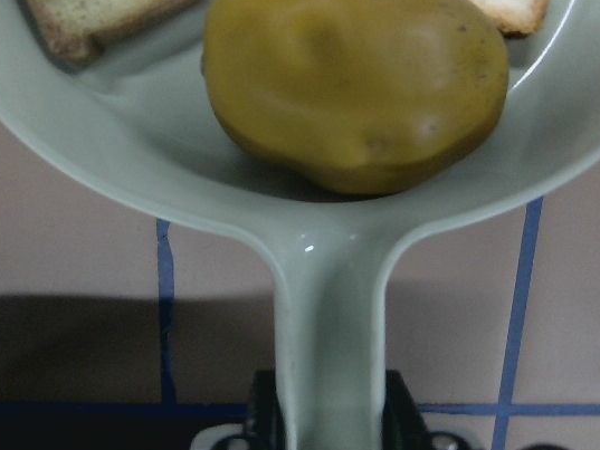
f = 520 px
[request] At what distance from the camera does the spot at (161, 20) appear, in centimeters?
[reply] 18.0 cm
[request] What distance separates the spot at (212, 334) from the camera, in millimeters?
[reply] 351 mm
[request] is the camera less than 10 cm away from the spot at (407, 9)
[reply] no
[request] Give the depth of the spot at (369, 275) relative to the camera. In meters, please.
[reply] 0.145 m
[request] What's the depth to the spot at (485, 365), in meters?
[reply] 0.367 m
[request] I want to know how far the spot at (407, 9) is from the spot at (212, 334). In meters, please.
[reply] 0.263 m
